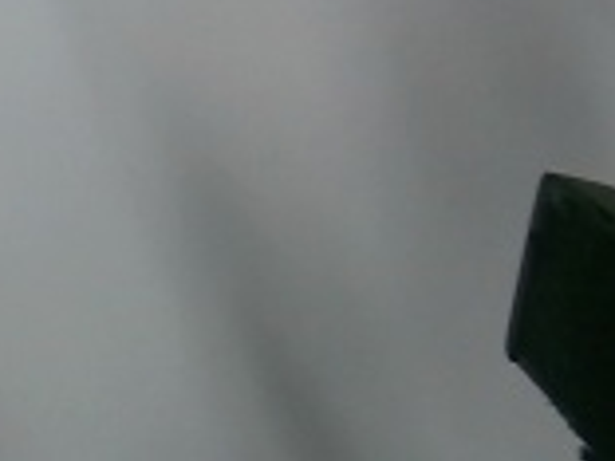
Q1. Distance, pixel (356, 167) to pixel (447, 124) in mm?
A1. 23

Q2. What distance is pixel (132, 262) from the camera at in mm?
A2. 203

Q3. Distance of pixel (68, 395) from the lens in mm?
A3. 203

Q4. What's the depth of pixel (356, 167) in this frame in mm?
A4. 209

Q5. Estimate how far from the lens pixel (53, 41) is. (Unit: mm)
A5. 198

